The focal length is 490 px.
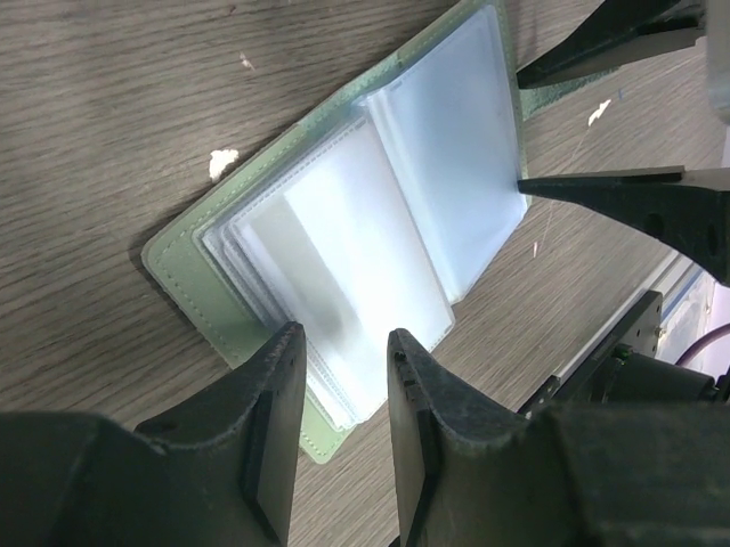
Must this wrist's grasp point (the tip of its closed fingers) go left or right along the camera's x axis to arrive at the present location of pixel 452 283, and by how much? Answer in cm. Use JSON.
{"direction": "right", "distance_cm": 4.2}

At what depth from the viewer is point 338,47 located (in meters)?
0.148

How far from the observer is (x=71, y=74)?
4.05 inches

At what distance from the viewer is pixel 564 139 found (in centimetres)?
25.7

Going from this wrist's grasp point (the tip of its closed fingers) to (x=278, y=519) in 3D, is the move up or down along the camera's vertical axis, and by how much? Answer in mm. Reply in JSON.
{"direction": "down", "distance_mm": 28}

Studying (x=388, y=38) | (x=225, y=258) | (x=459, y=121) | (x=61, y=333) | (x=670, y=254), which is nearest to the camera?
(x=61, y=333)

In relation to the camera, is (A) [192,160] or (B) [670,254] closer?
(A) [192,160]

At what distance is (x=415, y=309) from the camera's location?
0.188 meters

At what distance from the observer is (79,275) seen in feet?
0.370

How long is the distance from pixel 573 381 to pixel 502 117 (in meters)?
0.206

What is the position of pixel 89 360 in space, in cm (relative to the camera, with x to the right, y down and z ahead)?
(-6.8, 2.1, 11.8)

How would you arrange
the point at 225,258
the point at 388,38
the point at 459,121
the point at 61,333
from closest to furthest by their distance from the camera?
1. the point at 61,333
2. the point at 225,258
3. the point at 388,38
4. the point at 459,121

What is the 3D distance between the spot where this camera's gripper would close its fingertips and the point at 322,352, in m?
0.018

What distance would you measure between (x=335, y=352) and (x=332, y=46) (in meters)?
0.097

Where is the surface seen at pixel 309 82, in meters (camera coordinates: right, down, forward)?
(-0.016, -0.056, 0.144)

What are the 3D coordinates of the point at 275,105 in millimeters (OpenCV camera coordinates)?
(-25, -47, 138)

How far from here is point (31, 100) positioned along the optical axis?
99mm

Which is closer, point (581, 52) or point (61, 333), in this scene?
point (61, 333)

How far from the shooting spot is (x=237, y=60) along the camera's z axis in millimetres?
128

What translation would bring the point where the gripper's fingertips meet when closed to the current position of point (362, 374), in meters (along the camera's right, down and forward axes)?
(0.005, 0.018, 0.029)

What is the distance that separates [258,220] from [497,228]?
12.2cm

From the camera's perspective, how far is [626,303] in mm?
386

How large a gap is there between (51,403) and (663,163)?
407 millimetres

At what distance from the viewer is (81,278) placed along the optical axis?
0.113m

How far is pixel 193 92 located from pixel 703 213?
136 mm

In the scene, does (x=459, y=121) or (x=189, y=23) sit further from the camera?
(x=459, y=121)
